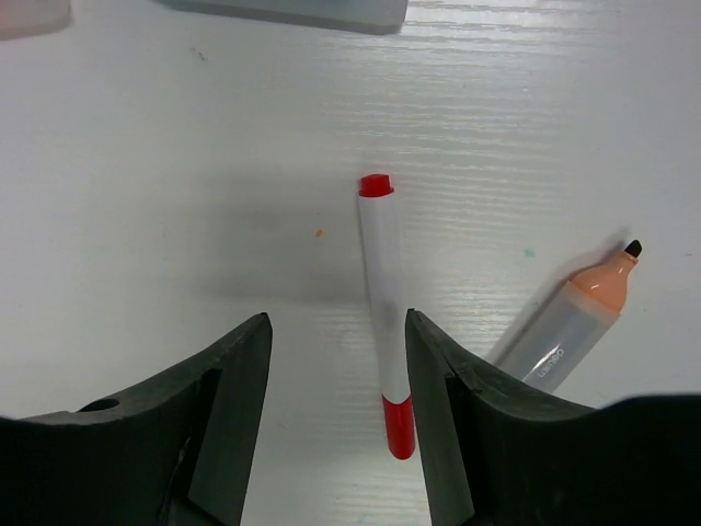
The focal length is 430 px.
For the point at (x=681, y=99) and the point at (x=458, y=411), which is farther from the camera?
The point at (x=681, y=99)
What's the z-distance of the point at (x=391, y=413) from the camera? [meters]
0.190 metres
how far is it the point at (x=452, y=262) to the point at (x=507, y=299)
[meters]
0.028 metres
